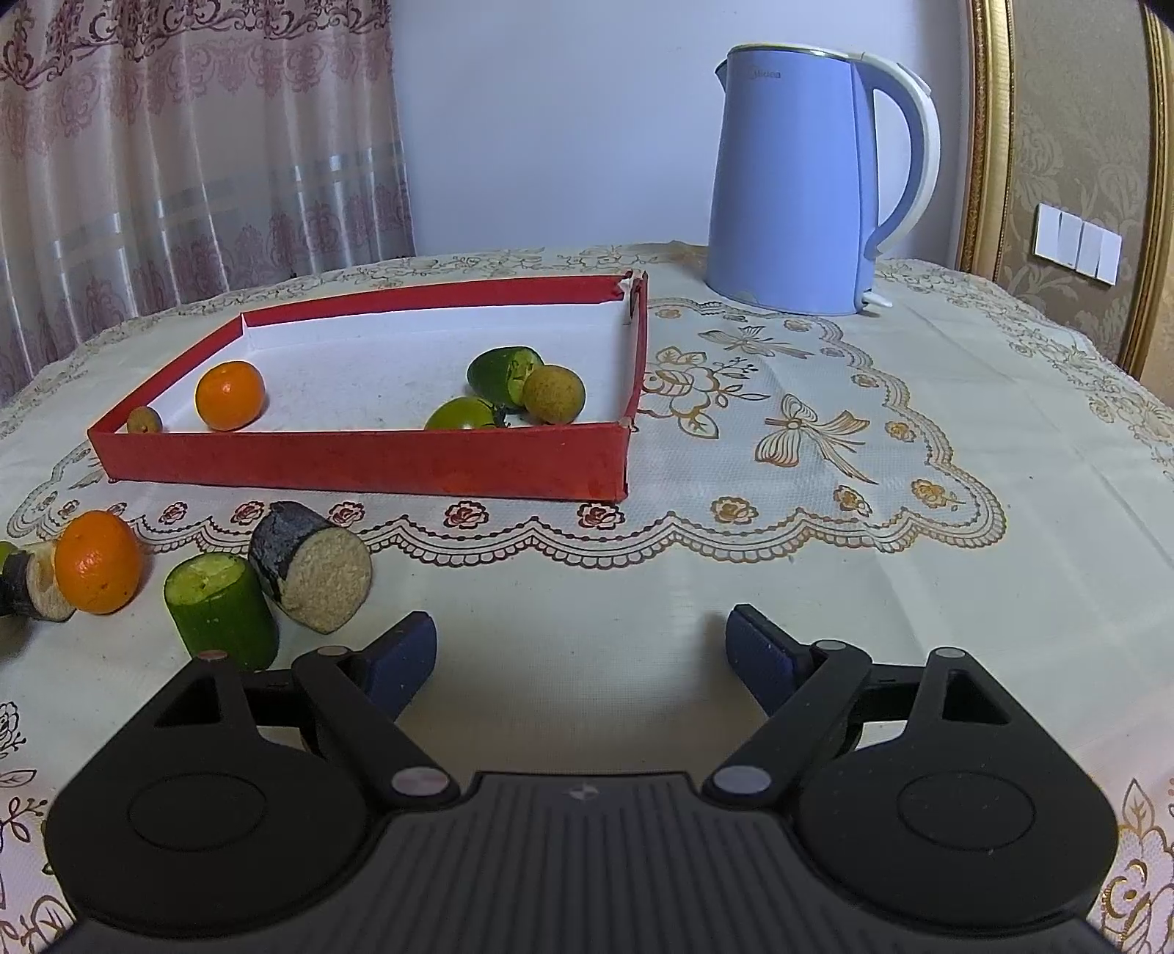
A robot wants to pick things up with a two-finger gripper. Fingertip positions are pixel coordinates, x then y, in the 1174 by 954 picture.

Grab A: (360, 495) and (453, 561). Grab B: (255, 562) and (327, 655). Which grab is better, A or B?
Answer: B

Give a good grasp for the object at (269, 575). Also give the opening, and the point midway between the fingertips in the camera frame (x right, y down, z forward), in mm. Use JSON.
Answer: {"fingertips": [[174, 656], [389, 550]], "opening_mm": 87, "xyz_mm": [-100, 38, 158]}

